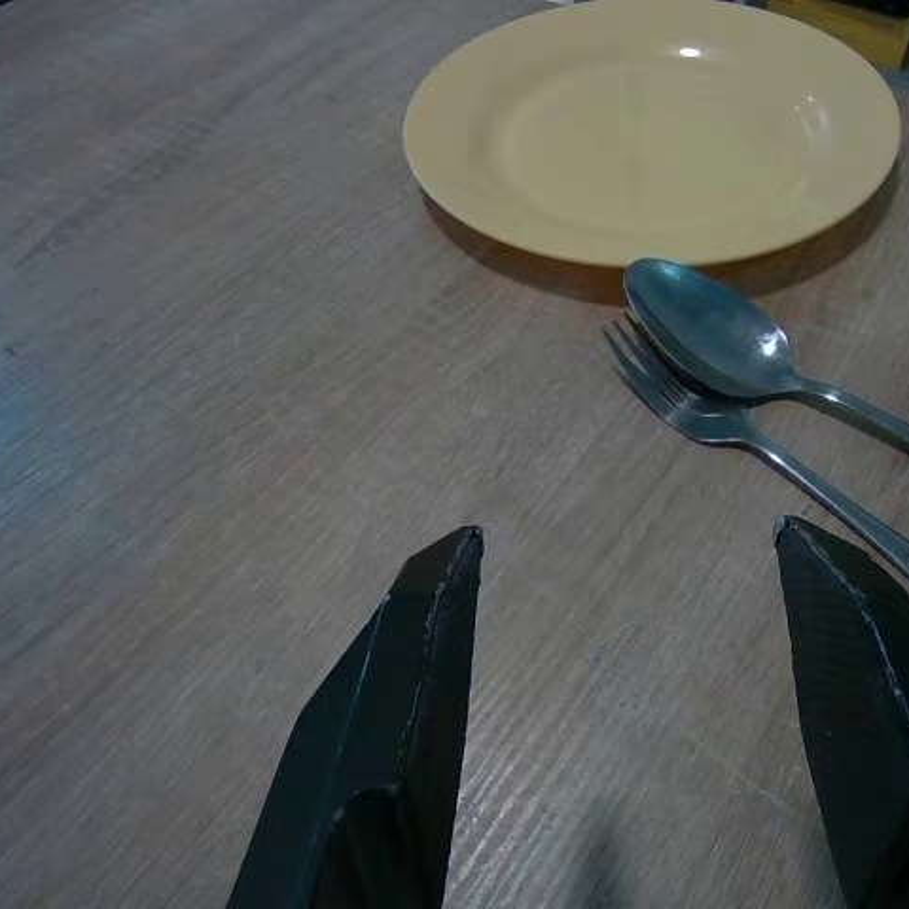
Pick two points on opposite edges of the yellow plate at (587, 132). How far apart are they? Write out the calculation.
Actual span: about 20.0 cm
Edge pixels: (404, 132), (898, 132)
Span in the image = 898 - 404 = 494 px
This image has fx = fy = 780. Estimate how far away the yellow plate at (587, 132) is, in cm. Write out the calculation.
Distance = focal length * actual span / span in the image = 780 * 20.0 / 494 = 31.6 cm
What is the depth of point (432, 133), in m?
0.320
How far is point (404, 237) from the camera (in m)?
0.300
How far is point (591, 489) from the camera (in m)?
0.225
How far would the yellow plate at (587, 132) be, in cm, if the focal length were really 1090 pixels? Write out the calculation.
Distance = focal length * actual span / span in the image = 1090 * 20.0 / 494 = 44.1 cm
